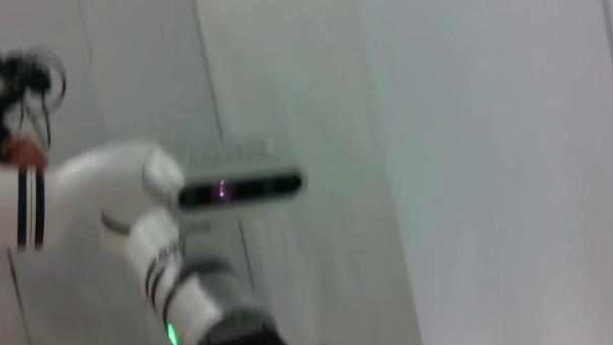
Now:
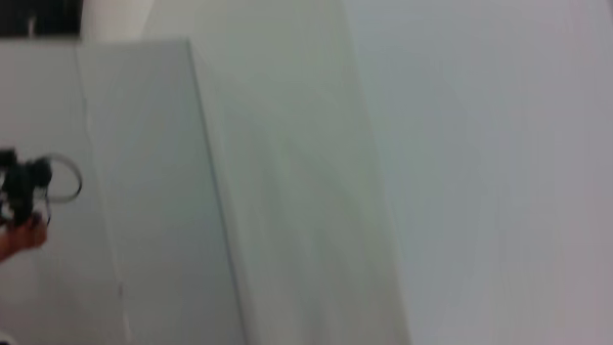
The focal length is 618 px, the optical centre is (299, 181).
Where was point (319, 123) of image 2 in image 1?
[323, 66]
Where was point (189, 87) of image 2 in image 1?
[193, 30]
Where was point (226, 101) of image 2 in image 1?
[231, 45]
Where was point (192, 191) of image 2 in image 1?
[200, 134]
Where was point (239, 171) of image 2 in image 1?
[246, 114]
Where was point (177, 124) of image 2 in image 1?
[183, 68]
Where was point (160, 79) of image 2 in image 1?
[164, 23]
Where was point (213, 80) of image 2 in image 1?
[217, 23]
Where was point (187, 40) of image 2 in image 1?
out of view
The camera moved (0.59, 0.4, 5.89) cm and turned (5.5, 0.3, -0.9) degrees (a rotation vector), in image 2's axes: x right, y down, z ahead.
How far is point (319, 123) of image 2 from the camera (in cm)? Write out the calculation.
Match in image 1: (323, 66)
Lens distortion: small
Corrected for the turn = (323, 66) rotated by (-5.5, -0.3, 0.9) degrees = (321, 127)
Disparity in y = 127 - 123 = 4 px, too small to triangulate
Depth by eye ~ 111.2 cm
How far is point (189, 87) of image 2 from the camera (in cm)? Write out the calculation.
Match in image 1: (193, 30)
Lens distortion: small
Corrected for the turn = (193, 30) rotated by (-5.5, -0.3, 0.9) degrees = (194, 90)
Disparity in x = 194 - 189 = 5 px, too small to triangulate
Depth by eye ~ 191.3 cm
